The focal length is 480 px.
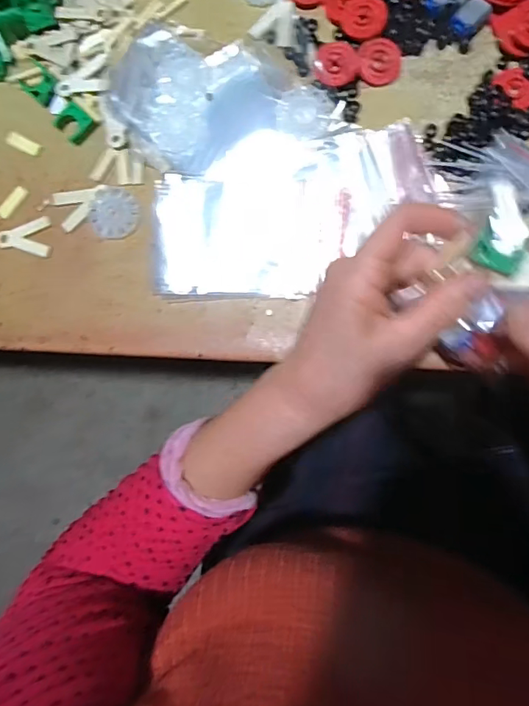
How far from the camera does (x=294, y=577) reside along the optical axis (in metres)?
0.293

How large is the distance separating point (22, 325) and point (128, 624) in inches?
8.73

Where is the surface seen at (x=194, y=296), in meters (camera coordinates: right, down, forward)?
(-0.050, -0.043, 0.358)

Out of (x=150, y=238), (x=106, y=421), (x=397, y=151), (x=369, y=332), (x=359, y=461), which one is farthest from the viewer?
(x=106, y=421)

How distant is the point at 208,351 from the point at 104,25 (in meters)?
0.272

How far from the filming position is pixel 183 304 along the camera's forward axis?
1.179 ft

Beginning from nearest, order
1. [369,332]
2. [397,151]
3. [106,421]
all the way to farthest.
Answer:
1. [369,332]
2. [397,151]
3. [106,421]

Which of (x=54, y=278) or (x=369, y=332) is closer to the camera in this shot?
(x=369, y=332)

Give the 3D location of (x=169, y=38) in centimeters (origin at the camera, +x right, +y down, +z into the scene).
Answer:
(-7.4, -24.7, 36.1)

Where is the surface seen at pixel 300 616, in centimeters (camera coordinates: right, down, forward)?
(2.1, 13.7, 27.1)

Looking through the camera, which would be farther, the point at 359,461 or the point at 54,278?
the point at 359,461

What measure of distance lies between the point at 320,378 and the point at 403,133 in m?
0.193

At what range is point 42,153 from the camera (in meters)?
0.384

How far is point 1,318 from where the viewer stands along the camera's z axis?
387 mm

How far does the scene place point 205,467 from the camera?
308 millimetres

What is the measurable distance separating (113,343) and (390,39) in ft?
1.000

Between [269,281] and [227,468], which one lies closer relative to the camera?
[227,468]

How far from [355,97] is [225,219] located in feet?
0.437

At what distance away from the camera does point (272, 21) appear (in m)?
0.345

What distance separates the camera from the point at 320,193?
0.330 m

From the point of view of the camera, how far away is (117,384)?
1.198m

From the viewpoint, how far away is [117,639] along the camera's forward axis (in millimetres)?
290

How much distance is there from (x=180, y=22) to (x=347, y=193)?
19.6cm
